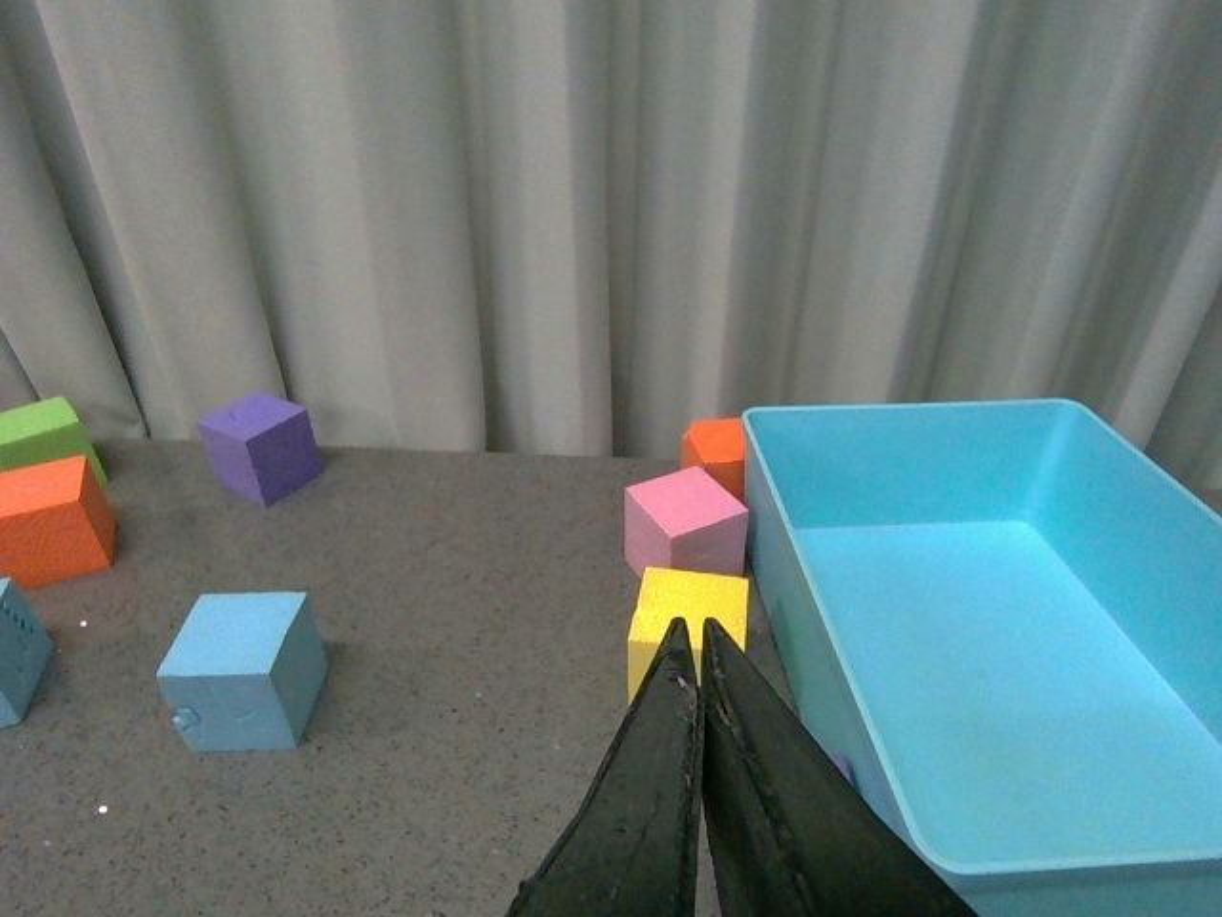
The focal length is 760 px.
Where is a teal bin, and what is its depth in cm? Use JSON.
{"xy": [990, 583], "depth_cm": 51.8}
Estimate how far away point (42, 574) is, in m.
0.518
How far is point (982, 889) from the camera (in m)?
0.253
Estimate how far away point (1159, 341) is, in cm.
60.3
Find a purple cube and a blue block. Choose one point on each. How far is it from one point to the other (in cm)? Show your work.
Purple cube: pixel (260, 447), depth ≈ 58.4 cm
Blue block: pixel (243, 667), depth ≈ 37.3 cm
Difference across the image ≈ 14.5 cm
Depth difference = 58.4 − 37.3 = 21.1 cm
Total distance = √(difference across the image² + depth difference²) = √(14.5² + 21.1²) = 25.6 cm
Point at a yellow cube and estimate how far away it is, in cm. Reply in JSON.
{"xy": [673, 593], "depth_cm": 42.1}
